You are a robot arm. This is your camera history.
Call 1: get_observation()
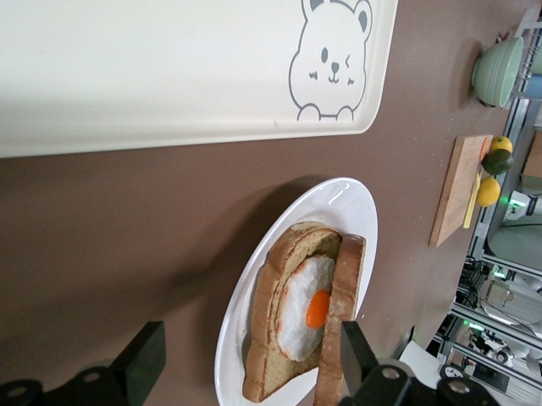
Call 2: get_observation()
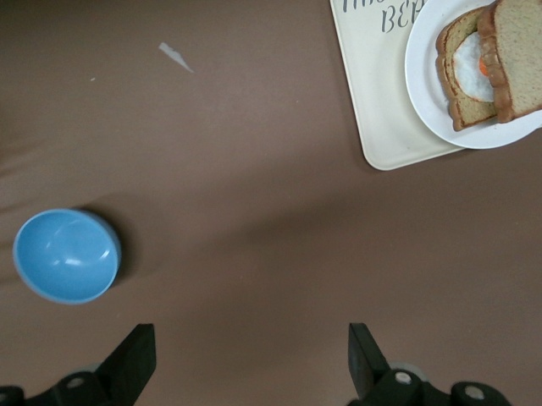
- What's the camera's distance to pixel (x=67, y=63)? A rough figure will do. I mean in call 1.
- Approx. 13 centimetres.
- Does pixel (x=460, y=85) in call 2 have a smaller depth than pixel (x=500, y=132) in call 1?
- Yes.
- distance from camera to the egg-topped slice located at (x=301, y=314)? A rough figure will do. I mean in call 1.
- Approx. 26 centimetres.
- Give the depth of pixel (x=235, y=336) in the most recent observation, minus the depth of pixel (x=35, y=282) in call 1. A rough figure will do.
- 38 centimetres.
